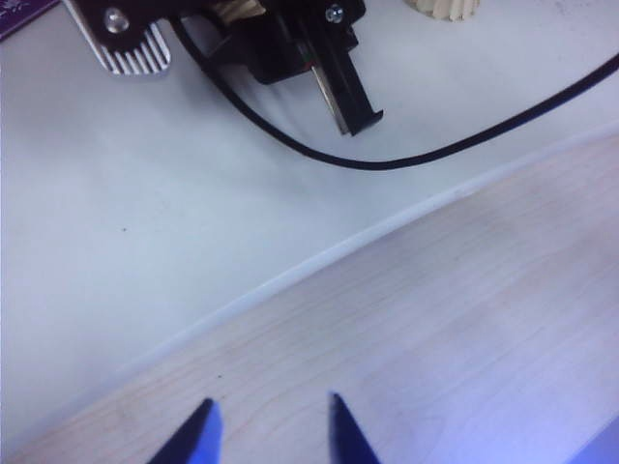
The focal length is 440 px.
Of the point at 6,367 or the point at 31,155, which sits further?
the point at 31,155

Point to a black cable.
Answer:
(388, 163)

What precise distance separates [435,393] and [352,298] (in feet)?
0.24

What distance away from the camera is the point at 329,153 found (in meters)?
0.25

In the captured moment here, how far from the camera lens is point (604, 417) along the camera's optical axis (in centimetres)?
26.4

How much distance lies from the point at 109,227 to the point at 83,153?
4.6 cm

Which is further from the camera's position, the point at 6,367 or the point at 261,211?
the point at 261,211

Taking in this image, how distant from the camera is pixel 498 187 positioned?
33.4cm

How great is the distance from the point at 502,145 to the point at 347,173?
0.341 feet

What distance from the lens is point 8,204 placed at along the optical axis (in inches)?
8.01

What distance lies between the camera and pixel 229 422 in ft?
0.75

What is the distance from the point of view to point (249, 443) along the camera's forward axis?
0.23m

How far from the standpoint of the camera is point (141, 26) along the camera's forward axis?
168 mm

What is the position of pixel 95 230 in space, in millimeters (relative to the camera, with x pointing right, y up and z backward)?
(-103, 1, -205)

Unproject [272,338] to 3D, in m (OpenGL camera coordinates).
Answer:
(-0.026, -0.061, -0.253)

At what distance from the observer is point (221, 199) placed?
0.732ft

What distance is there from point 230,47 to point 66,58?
0.10 meters
